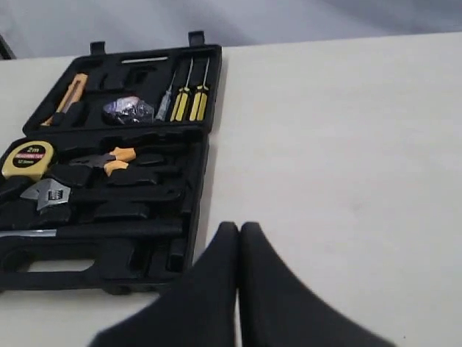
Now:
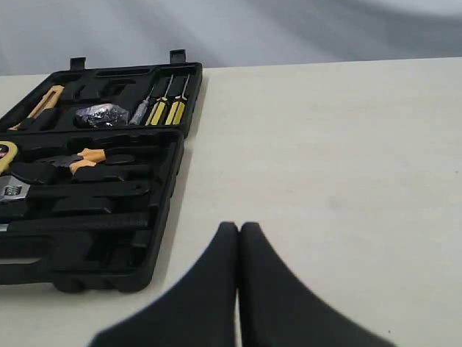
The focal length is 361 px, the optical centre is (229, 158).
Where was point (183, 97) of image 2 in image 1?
[205, 87]
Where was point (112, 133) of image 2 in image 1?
[140, 131]
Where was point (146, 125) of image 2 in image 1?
[171, 121]
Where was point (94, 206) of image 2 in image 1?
[131, 213]
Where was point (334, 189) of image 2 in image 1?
[355, 190]
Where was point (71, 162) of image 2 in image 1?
[105, 163]
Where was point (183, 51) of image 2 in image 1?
[201, 32]
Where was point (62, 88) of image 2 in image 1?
[85, 77]
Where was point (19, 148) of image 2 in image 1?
[54, 148]
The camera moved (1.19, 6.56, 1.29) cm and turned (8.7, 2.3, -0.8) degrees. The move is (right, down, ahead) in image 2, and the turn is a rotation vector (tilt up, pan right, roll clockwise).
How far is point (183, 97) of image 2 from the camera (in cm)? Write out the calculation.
Same point in image 1: (205, 87)
Lens distortion: small
With the camera's turn undone = (205, 87) rotated by (-8.7, -2.3, 0.8) degrees = (192, 142)
Parallax in y = 142 - 97 = 45 px
Pixels from centre = 142 - 158 = -16 px
Depth = (focal length * move down - pixels from centre * move ahead) / parallax = (361 * 6.56 - (-16) * 1.29) / 45 = (2368.16 - (-20.64)) / 45 = 2388.8 / 45 = 53.1 cm
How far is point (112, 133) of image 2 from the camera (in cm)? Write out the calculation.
Same point in image 1: (140, 131)
Lens distortion: small
With the camera's turn undone = (140, 131) rotated by (-8.7, -2.3, 0.8) degrees = (124, 185)
Parallax in y = 185 - 133 = 52 px
Pixels from centre = 185 - 158 = 27 px
Depth = (focal length * move down - pixels from centre * move ahead) / parallax = (361 * 6.56 - 27 * 1.29) / 52 = (2368.16 - 34.83) / 52 = 2333.33 / 52 = 44.9 cm
